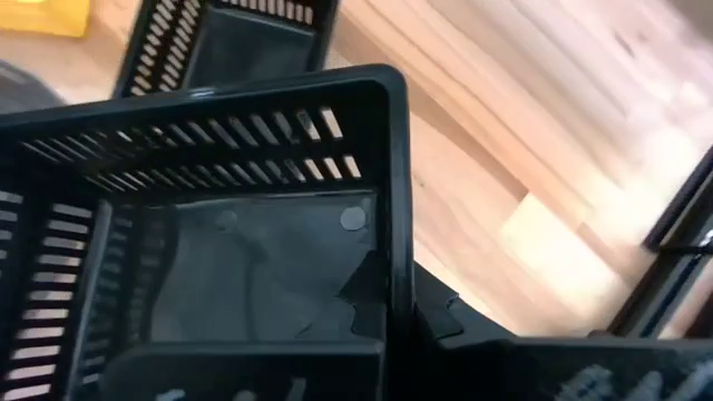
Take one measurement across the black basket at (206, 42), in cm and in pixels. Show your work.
Real size ≈ 12.6 cm
Opposite edges: (128, 49), (326, 49)
Size in the image = 326 - 128 = 198 px
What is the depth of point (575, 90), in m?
0.323
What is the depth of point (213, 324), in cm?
17.9
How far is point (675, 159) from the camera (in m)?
0.329
